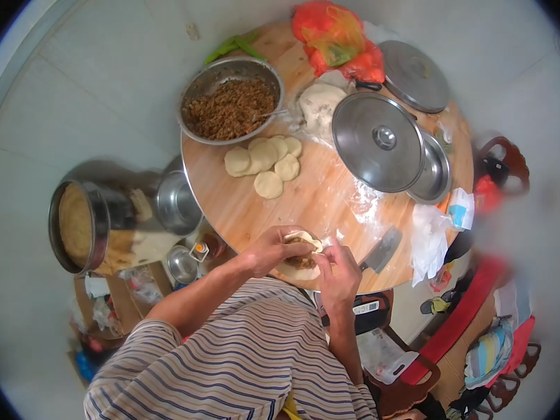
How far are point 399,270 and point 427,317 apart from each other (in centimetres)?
118.8

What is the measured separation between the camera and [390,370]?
66.0cm

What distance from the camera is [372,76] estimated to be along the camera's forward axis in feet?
2.322

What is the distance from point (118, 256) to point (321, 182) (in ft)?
2.857

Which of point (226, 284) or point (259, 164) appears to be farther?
point (259, 164)

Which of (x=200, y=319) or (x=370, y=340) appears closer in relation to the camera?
(x=200, y=319)

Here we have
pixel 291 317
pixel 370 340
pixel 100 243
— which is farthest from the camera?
pixel 370 340

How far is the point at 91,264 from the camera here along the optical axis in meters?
0.549

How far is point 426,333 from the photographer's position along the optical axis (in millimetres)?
1263

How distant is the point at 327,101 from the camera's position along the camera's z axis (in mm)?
648

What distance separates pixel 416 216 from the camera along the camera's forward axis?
2.237 feet

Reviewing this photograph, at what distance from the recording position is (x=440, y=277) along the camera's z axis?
1.084 meters

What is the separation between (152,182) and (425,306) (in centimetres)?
218.3

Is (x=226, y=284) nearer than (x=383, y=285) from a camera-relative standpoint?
Yes

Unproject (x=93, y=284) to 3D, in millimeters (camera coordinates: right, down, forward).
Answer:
(-1327, 516, 1025)

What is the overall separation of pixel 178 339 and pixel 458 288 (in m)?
2.098

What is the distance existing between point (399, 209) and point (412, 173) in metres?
0.148

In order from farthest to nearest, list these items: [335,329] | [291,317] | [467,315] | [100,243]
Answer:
[467,315] → [100,243] → [291,317] → [335,329]

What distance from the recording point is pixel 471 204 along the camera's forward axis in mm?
604

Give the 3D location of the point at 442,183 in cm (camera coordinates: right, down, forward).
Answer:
(64.3, -11.0, 67.5)

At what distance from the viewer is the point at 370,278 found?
0.688 metres

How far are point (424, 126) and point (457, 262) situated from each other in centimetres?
120.2

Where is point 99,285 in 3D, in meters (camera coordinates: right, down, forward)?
(-1.257, 0.514, 1.029)
